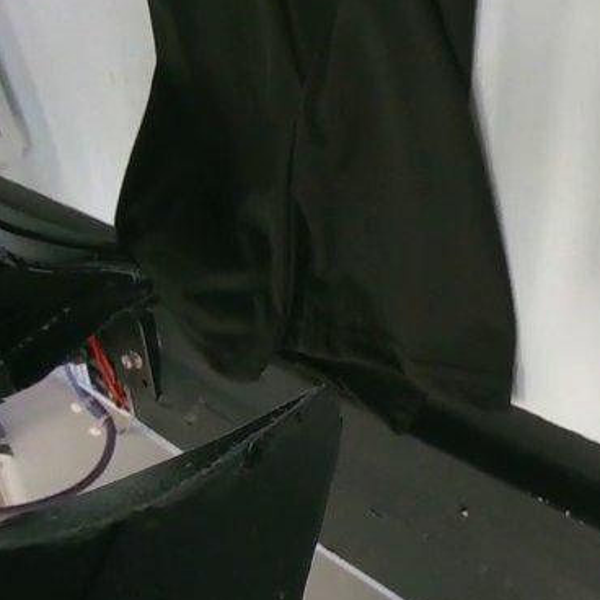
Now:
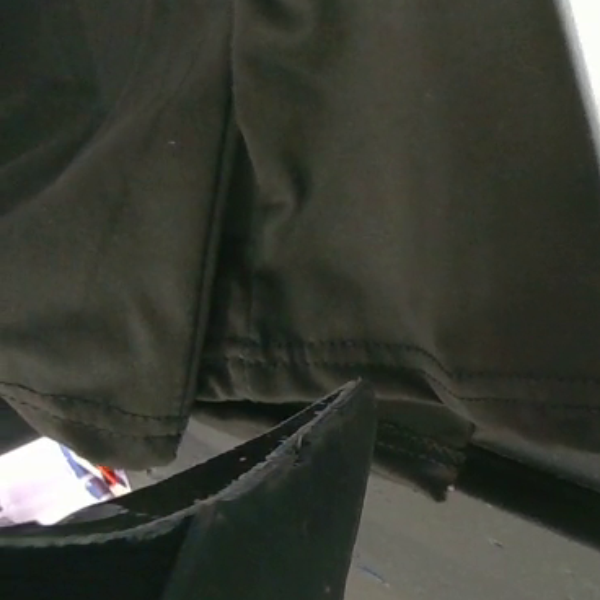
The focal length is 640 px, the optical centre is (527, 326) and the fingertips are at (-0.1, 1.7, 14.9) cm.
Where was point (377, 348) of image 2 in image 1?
[374, 336]
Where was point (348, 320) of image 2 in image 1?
[361, 316]
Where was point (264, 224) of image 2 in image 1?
[317, 255]
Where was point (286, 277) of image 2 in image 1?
[330, 285]
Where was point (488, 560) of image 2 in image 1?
[414, 476]
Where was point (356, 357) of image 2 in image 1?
[361, 340]
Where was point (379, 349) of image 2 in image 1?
[375, 337]
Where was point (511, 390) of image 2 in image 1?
[444, 374]
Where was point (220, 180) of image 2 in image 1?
[291, 227]
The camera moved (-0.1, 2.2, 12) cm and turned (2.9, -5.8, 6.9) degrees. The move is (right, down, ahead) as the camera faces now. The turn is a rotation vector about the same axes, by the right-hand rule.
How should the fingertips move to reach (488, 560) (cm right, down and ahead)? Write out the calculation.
Match in image 1: (414, 476)
Lens distortion: small
Corrected for the turn = (414, 476) rotated by (-2.9, 5.8, -6.9) degrees = (499, 517)
Disparity in y = 517 - 560 = -43 px
Pixels from centre = 517 - 326 = 191 px
Depth = (focal length × move down - pixels from centre × move ahead) / disparity = (640 × 2.2 - 191 × 12) / (-43) = (1408 - 2292) / (-43) = -884 / (-43) = 20.6 cm
Right of the camera = (x - centre x) × depth / focal length = (488 - 527) × 20.6 / 640 = -1.3 cm
Down from the camera = (y - centre y) × depth / focal length = (560 - 326) × 20.6 / 640 = 7.5 cm
From the fingertips = (right, down, depth) - fingertips = (-1.3, 7.5, 20.6) - (-0.1, 1.7, 14.9) = (-1.2, 5.8, 5.7) cm
Between the fingers? no
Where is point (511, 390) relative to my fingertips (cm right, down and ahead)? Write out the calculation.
Match in image 1: (444, 374)
Lens distortion: small
Corrected for the turn = (444, 374) rotated by (-2.9, 5.8, -6.9) degrees = (517, 412)
Disparity in y = 412 - 390 = 22 px
Pixels from centre = 412 - 326 = 86 px
Depth = (focal length × move down - pixels from centre × move ahead) / disparity = (640 × 2.2 - 86 × 12) / 22 = (1408 - 1032) / 22 = 376 / 22 = 17.1 cm
Right of the camera = (x - centre x) × depth / focal length = (511 - 527) × 17.1 / 640 = -0.4 cm
Down from the camera = (y - centre y) × depth / focal length = (390 - 326) × 17.1 / 640 = 1.7 cm
From the fingertips = (right, down, depth) - fingertips = (-0.4, 1.7, 17.1) - (-0.1, 1.7, 14.9) = (-0.3, 0.0, 2.2) cm
Between the fingers? no
